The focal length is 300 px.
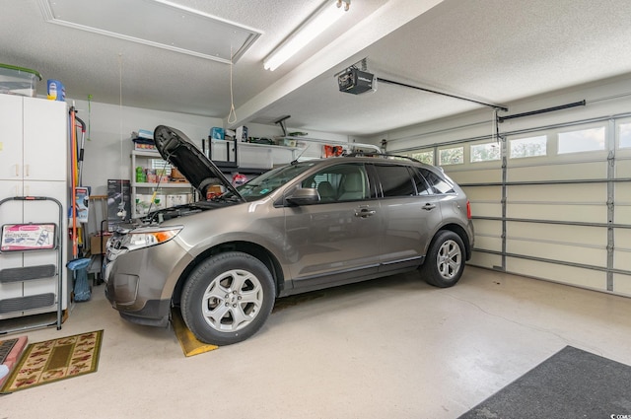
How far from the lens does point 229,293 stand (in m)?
2.38

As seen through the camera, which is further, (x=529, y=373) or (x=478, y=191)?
(x=478, y=191)

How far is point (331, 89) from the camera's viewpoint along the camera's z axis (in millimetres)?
4184

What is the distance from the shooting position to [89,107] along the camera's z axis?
14.7 feet

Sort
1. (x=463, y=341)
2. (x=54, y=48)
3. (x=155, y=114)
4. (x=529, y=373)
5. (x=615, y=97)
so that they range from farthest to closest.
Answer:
(x=155, y=114) → (x=615, y=97) → (x=54, y=48) → (x=463, y=341) → (x=529, y=373)

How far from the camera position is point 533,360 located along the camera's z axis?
7.12 feet

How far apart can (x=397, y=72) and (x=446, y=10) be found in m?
1.58

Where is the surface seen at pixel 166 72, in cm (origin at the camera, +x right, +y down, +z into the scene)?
(-177, -163, 354)

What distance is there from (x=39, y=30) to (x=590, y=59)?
5449mm

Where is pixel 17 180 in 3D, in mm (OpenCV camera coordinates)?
(-2698, -259, 2693)

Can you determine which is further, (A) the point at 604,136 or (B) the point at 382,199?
(A) the point at 604,136

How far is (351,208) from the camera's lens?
2980 millimetres

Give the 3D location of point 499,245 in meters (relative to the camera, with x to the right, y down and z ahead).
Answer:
(3.06, 0.61, 4.95)

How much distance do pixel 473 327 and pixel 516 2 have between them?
106 inches

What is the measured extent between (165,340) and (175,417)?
0.99 m

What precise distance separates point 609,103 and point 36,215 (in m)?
6.57

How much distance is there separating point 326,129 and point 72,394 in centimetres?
604

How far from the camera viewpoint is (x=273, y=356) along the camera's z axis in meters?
2.21

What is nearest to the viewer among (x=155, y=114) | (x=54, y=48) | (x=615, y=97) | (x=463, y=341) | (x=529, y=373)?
(x=529, y=373)

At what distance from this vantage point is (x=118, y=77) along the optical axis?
366 centimetres

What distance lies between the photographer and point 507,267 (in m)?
4.84

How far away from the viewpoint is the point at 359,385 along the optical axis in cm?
186
